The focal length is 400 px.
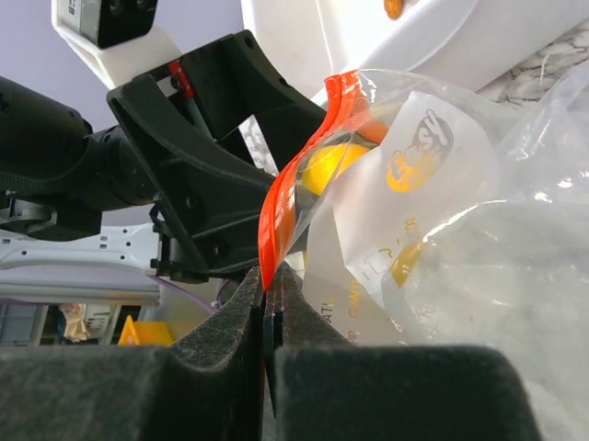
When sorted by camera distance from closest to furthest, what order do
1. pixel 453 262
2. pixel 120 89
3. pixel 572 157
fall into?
1. pixel 120 89
2. pixel 572 157
3. pixel 453 262

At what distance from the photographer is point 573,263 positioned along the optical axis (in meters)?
0.287

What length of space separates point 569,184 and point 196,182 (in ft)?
0.897

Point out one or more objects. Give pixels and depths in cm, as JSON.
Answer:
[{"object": "zip-top bag", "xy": [541, 230], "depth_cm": 30.7}]

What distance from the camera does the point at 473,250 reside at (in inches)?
13.61

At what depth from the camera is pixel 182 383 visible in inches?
1.32

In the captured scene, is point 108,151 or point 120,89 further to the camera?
point 108,151

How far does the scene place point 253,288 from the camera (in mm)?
115

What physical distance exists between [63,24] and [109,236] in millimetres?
356

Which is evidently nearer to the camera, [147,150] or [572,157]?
[147,150]

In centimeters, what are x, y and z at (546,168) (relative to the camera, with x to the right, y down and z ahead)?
(19.6, -4.1, 31.1)

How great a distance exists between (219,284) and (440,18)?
0.528 metres

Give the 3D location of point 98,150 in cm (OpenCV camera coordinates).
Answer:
(-11.8, -4.2, 23.8)

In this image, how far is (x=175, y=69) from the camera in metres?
0.211

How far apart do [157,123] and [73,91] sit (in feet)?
1.936

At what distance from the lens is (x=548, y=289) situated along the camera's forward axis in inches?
11.67

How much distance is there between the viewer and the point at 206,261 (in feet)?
0.663

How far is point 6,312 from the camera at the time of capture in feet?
5.404
